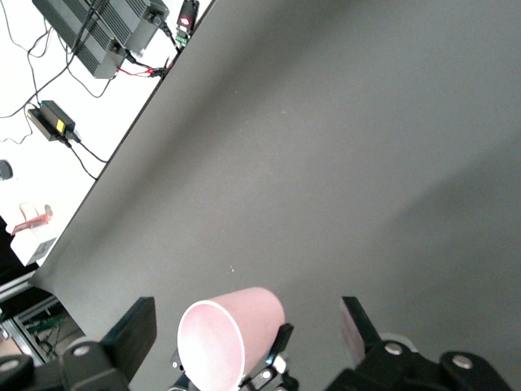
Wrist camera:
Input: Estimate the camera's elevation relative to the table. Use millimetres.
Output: Approx. 583 millimeters
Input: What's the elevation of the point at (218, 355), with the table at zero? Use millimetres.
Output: Approx. 378 millimeters
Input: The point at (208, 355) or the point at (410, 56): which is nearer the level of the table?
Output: The point at (410, 56)
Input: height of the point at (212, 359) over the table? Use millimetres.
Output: Approx. 384 millimeters
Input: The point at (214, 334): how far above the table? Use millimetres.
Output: Approx. 372 millimeters
